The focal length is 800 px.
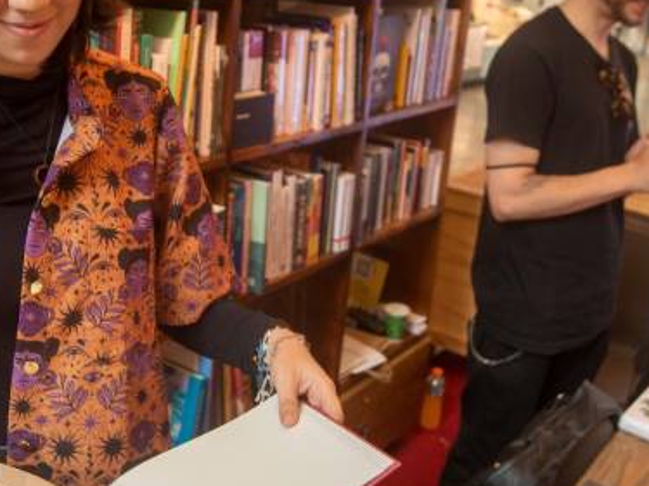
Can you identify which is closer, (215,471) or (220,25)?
(215,471)

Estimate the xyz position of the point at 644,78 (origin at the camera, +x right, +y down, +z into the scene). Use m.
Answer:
(4.26, -2.20, 10.81)

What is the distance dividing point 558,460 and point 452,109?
5.78 feet

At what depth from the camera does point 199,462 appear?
0.95 m

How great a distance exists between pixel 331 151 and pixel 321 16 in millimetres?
452

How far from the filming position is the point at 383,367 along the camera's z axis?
2.70 meters

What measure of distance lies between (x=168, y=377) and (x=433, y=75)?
1.46 metres

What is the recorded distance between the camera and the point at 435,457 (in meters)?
2.86

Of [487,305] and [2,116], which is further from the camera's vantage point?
[487,305]

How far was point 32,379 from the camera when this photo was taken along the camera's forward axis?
3.20ft

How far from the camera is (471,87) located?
27.9 ft

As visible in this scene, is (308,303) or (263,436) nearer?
(263,436)

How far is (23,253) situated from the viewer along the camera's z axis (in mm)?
965

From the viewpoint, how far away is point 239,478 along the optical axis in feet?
3.07

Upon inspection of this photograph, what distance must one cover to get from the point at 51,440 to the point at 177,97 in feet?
3.08

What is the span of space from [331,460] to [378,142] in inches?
74.2

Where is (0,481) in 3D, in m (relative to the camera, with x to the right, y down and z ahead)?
(-0.37, 0.27, 0.89)

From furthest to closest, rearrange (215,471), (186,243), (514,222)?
1. (514,222)
2. (186,243)
3. (215,471)

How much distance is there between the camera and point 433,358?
11.3 ft

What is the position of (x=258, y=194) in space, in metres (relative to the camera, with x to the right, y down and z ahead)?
(-0.17, -0.13, 2.09)

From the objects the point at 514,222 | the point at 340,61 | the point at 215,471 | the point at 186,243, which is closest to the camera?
the point at 215,471

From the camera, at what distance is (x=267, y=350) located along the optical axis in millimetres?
1072

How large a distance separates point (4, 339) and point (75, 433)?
5.9 inches
